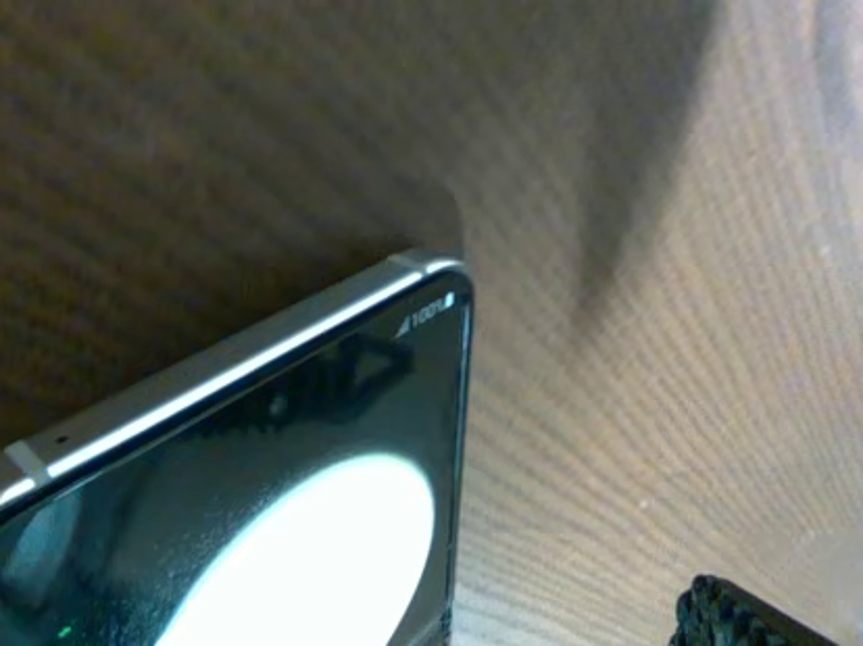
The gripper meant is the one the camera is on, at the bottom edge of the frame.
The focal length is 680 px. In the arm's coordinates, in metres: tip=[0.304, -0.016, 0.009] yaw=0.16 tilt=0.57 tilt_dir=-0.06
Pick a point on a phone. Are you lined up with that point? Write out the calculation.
Phone: at (182, 565)
Where the gripper would land: (344, 557)
Gap right in the image ≈ -0.024 m
Gap up in the image ≈ 0.016 m
Image right, in the arm's axes = (cos(yaw), sin(yaw)) = (cos(0.16), sin(0.16)) = (0.987, 0.159)
Image up, in the arm's axes = (-sin(yaw), cos(yaw)) = (-0.159, 0.987)
Move = gap right × image right + gap up × image up = -0.024 × (0.987, 0.159) + 0.016 × (-0.159, 0.987) = (-0.026, 0.012) m
Target = tip + move = (0.304, -0.016) + (-0.026, 0.012) = (0.278, -0.004) m
Distance to move = √((-0.026)² + 0.012²) = 0.029 m
Lined up (within 0.02 m)? 0.029 ≥ 0.02, so no
